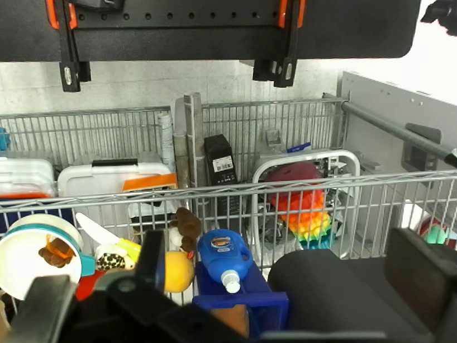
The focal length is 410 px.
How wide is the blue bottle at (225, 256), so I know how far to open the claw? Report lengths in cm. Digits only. 7.0
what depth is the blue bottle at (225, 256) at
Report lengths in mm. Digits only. 596
